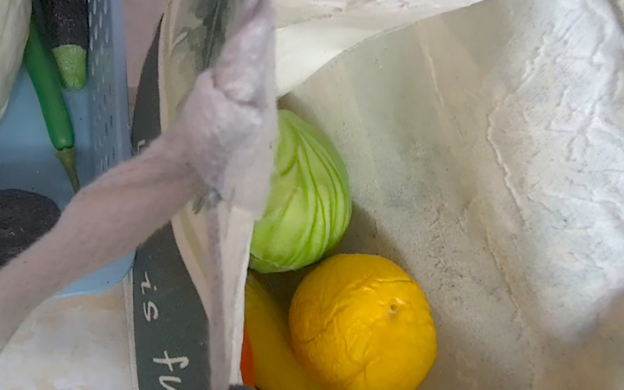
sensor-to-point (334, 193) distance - 10.1 inches.
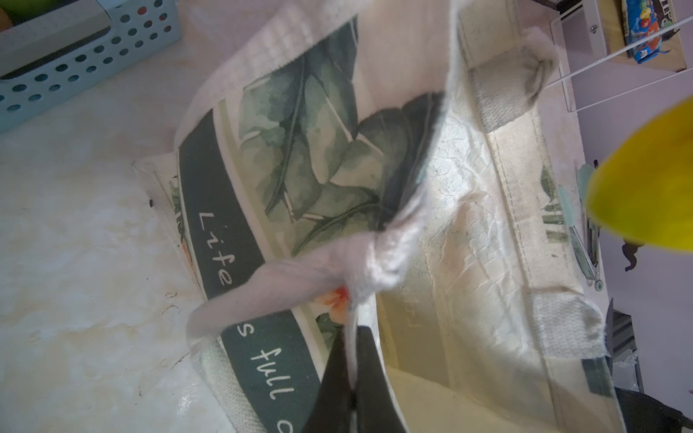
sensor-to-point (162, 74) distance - 9.8 inches.
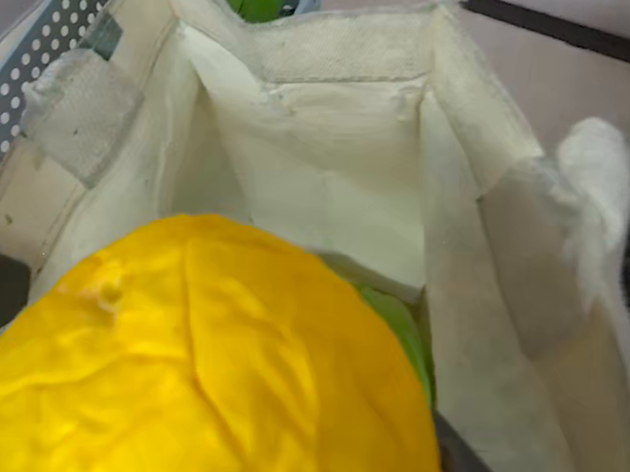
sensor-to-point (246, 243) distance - 3.4 inches.
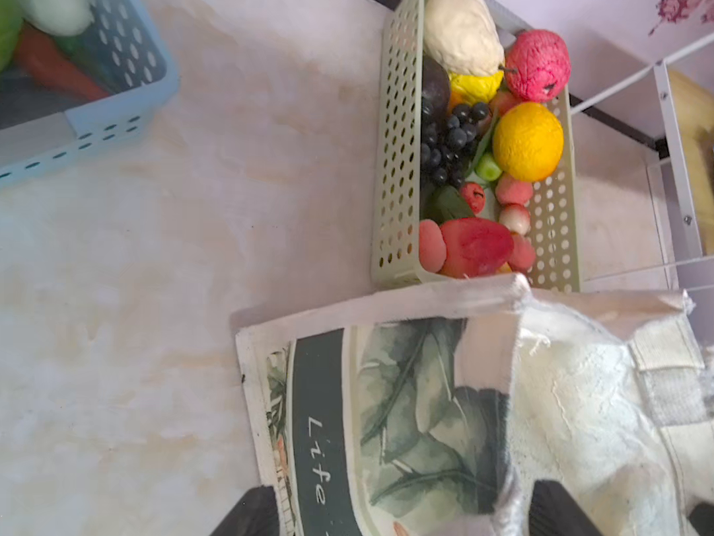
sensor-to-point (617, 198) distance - 25.3 inches.
